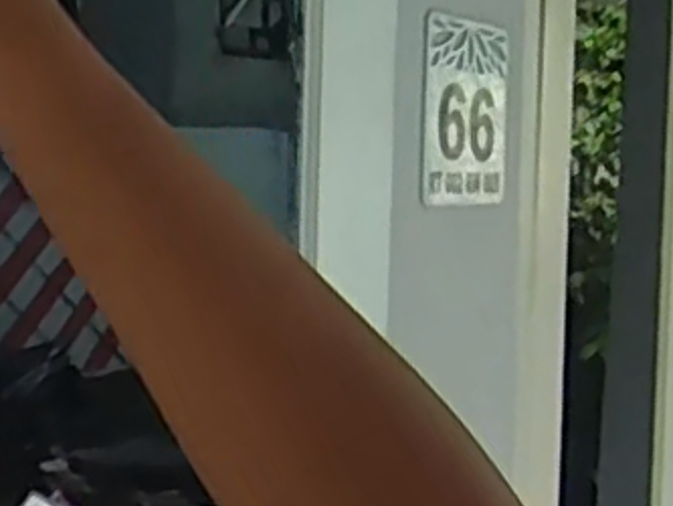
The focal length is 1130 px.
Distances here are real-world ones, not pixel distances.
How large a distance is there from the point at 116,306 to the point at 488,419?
0.70 metres

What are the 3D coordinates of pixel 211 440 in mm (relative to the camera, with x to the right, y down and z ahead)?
(-41, 61, 371)

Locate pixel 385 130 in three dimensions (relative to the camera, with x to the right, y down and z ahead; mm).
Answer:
(33, -82, 756)

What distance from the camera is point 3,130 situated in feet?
1.15

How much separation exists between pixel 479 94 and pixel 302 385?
620 mm

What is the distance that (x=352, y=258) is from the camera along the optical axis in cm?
78.6

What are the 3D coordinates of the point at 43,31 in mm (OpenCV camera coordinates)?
(-90, -68, 345)

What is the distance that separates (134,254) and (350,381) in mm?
80

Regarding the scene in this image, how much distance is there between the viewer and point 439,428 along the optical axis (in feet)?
1.23

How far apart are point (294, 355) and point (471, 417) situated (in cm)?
70.0

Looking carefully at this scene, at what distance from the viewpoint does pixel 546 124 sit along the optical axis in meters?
1.06

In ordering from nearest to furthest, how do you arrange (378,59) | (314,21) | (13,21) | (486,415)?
(13,21) < (314,21) < (378,59) < (486,415)

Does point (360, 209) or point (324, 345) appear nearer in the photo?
point (324, 345)

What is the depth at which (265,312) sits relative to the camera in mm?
356

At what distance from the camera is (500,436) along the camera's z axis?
104.4 cm

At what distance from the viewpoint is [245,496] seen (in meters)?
0.37

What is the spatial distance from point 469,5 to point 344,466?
2.365 ft

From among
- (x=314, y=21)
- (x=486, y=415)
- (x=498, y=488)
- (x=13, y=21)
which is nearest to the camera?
(x=13, y=21)

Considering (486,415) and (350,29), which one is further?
(486,415)

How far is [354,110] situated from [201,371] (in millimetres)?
442

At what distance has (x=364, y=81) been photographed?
77.0cm

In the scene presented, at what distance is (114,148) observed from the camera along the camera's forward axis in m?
0.35

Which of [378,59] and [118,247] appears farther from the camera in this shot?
[378,59]
